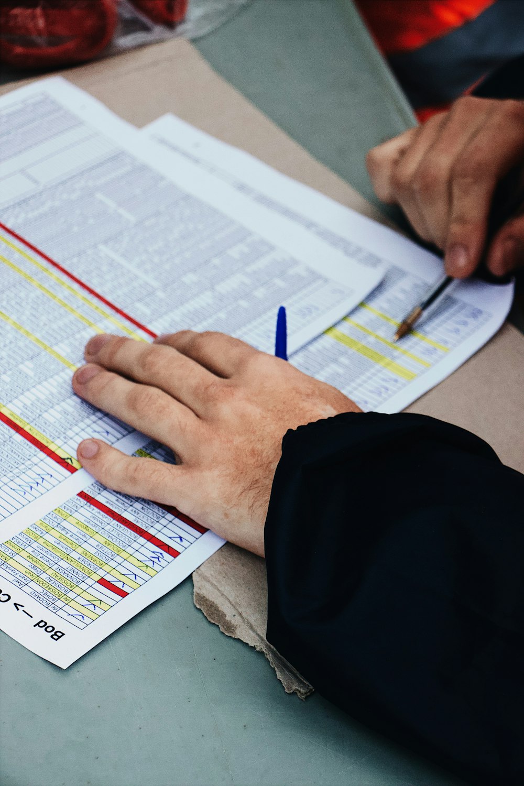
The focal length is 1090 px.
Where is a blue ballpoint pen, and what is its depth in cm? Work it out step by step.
Position in the image: (281, 335)
Opposite edges: (281, 306), (282, 359)
Apparent size = √((282 − 281)² + (359 − 306)²) = 53 px
True size ≈ 3.2 cm
Distance = focal length × true size / apparent size = 1090 × 3.2 / 53 = 65.8 cm
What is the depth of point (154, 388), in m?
0.614
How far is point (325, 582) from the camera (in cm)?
53.2
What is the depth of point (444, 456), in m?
0.567
